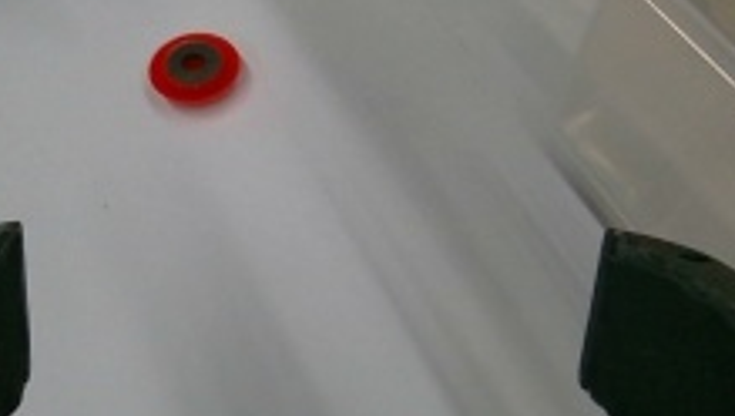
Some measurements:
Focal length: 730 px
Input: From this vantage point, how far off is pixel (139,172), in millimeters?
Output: 214 millimeters.
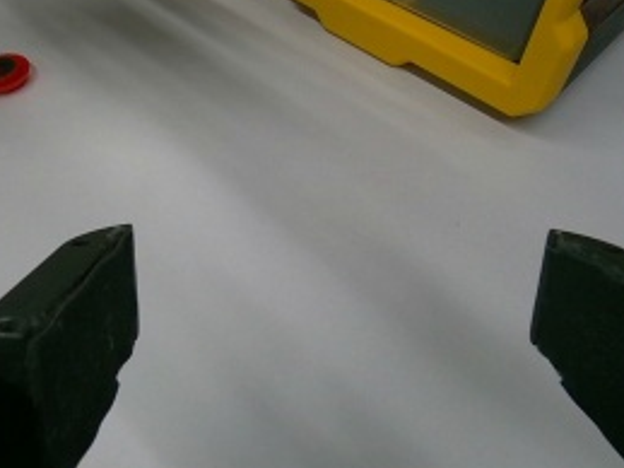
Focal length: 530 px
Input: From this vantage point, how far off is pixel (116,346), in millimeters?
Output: 86 millimeters.
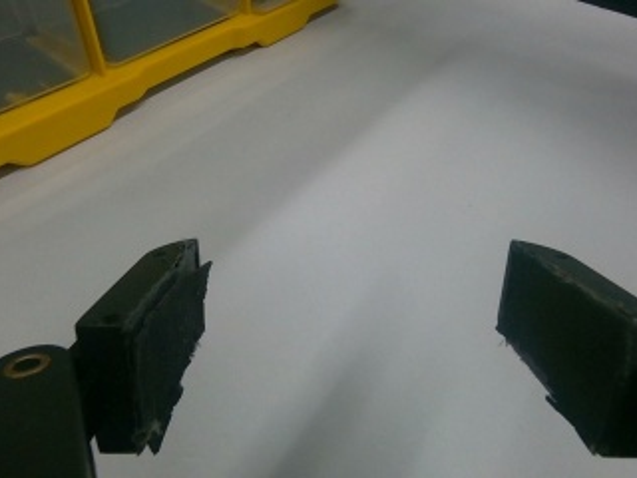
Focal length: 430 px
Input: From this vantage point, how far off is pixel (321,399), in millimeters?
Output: 168 millimeters.
